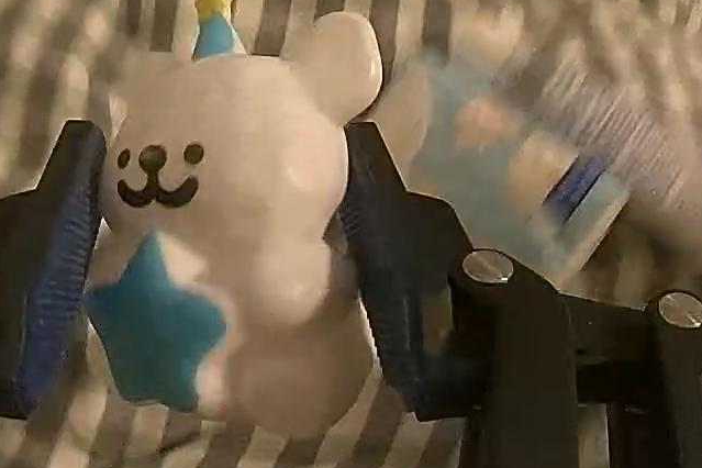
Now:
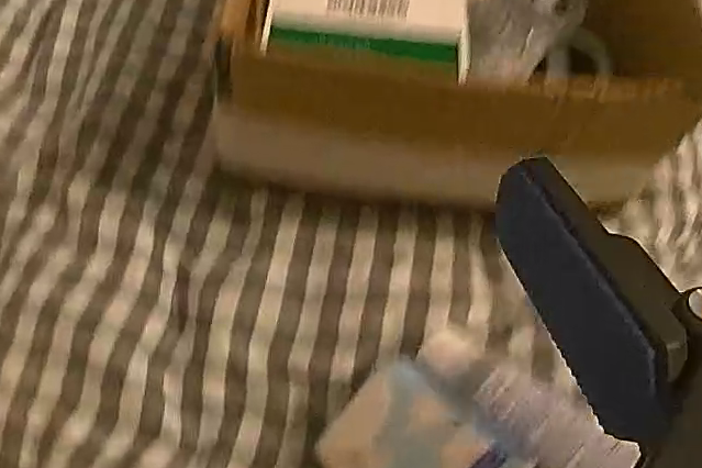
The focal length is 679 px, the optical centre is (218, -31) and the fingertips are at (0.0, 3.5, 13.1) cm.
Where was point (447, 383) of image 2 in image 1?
[500, 84]
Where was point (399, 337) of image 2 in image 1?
[418, 42]
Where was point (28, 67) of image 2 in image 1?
out of view
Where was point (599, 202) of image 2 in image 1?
out of view
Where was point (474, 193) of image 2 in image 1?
out of view
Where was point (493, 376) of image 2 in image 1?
[559, 72]
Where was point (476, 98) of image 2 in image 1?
out of view
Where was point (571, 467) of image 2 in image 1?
[673, 196]
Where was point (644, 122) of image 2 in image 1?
out of view
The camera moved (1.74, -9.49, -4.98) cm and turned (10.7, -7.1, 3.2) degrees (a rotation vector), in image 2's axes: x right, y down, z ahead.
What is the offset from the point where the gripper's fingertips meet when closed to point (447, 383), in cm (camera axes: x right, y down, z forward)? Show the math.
Same point in image 1: (500, 84)
Lens distortion: too large to triangulate
Depth ≈ 20.5 cm
Right of the camera ≈ 8.4 cm
Down from the camera ≈ 15.2 cm
Offset = (right, down, depth) - fingertips = (8.4, 15.2, 20.5) - (0.0, 3.5, 13.1) = (8.4, 11.7, 7.4) cm
Is that point where the fingertips would close? no
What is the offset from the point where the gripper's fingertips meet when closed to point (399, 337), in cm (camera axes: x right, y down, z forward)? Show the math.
Same point in image 1: (418, 42)
Lens distortion: too large to triangulate
Depth ≈ 24.5 cm
Right of the camera ≈ 7.5 cm
Down from the camera ≈ 15.3 cm
Offset = (right, down, depth) - fingertips = (7.5, 15.3, 24.5) - (0.0, 3.5, 13.1) = (7.5, 11.8, 11.4) cm
Is that point where the fingertips would close? no
